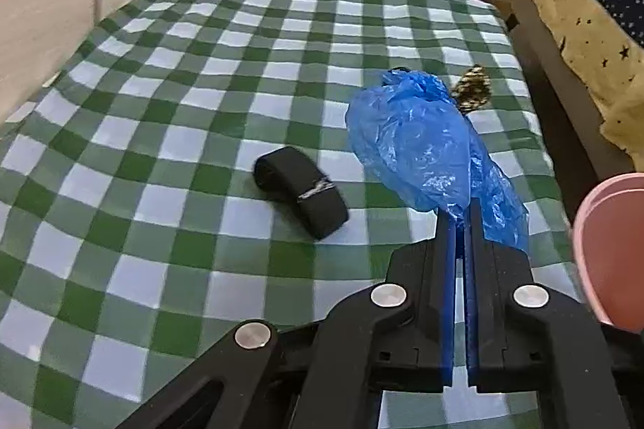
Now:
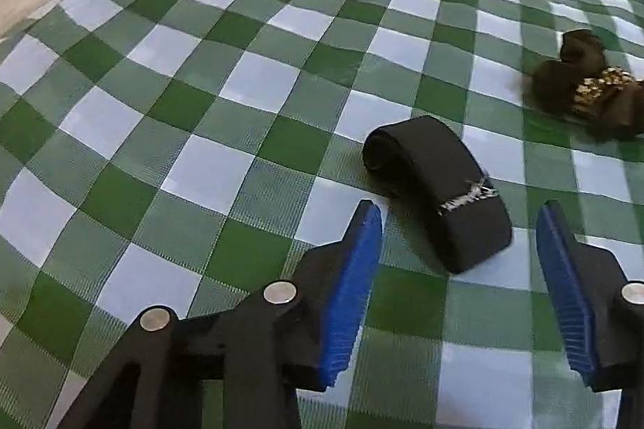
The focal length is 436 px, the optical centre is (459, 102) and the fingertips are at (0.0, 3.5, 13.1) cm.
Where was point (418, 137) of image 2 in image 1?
[283, 160]
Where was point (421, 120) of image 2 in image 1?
[284, 149]
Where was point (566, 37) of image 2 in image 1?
[387, 75]
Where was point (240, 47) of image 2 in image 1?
[166, 123]
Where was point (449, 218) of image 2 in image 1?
[305, 204]
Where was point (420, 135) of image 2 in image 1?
[283, 158]
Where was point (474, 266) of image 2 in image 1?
[330, 234]
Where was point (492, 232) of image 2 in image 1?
[334, 210]
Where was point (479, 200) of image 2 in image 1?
[322, 191]
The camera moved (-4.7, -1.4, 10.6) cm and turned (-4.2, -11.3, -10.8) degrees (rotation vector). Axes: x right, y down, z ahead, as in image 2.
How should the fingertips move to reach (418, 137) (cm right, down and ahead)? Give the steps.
Match in image 1: (283, 160)
Lens distortion: too large to triangulate
Estimated depth ≈ 17.0 cm
Right of the camera = (x − centre x) × depth ÷ focal length = (418 − 459) × 17.0 ÷ 436 = -1.6 cm
Down from the camera = (y − centre y) × depth ÷ focal length = (137 − 102) × 17.0 ÷ 436 = 1.4 cm
From the fingertips = (right, down, depth) − fingertips = (-1.6, 1.4, 17.0) − (0.0, 3.5, 13.1) = (-1.6, -2.1, 3.9) cm
If I closed now, would that point be between the fingertips? no
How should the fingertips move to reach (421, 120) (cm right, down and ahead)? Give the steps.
Match in image 1: (284, 149)
Lens distortion: too large to triangulate
Estimated depth ≈ 17.9 cm
Right of the camera = (x − centre x) × depth ÷ focal length = (421 − 459) × 17.9 ÷ 436 = -1.6 cm
Down from the camera = (y − centre y) × depth ÷ focal length = (120 − 102) × 17.9 ÷ 436 = 0.7 cm
From the fingertips = (right, down, depth) − fingertips = (-1.6, 0.7, 17.9) − (0.0, 3.5, 13.1) = (-1.6, -2.8, 4.8) cm
If I closed now, would that point be between the fingertips? no
